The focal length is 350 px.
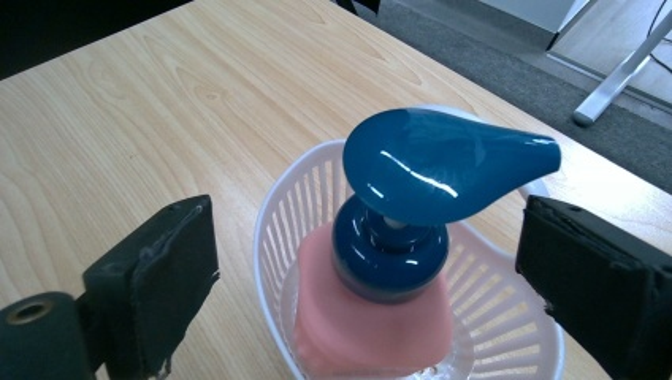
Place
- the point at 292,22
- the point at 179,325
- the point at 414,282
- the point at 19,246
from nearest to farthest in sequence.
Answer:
the point at 179,325
the point at 414,282
the point at 19,246
the point at 292,22

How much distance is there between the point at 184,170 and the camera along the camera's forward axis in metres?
0.284

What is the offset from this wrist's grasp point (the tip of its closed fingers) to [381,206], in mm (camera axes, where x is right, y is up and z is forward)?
(1, 3, -37)

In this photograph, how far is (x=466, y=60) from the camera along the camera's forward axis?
53.23 inches

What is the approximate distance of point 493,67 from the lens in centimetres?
133.2

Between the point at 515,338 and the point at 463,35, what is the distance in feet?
5.045

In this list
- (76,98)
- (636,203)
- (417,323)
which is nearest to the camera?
(417,323)

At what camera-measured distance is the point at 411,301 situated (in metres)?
0.119

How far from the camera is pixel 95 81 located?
34.3 centimetres

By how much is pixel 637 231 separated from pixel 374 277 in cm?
26.5

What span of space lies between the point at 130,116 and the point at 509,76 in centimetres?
135.0

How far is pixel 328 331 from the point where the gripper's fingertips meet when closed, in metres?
0.052

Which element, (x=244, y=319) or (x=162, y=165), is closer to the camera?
(x=244, y=319)

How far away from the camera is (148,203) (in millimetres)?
266

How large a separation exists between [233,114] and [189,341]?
0.642 feet

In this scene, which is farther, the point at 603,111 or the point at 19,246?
the point at 603,111

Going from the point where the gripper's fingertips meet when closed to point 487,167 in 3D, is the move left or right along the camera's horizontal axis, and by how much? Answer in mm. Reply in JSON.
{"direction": "right", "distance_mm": 24}

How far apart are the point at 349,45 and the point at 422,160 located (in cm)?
34.1

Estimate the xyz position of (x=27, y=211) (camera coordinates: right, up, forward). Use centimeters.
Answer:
(-23.5, -1.7, 26.2)

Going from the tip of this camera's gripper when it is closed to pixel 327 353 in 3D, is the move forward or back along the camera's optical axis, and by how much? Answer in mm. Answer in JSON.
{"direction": "forward", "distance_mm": 22}

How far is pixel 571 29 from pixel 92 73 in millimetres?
1751

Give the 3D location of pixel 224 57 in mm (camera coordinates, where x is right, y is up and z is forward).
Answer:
(-118, 140, 365)

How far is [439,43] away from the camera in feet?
4.626

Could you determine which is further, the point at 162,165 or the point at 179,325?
the point at 162,165

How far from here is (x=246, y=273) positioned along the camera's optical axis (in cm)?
23.7

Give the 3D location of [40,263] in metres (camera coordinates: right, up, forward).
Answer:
(-0.206, -0.052, 0.239)

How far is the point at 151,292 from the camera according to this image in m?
0.063
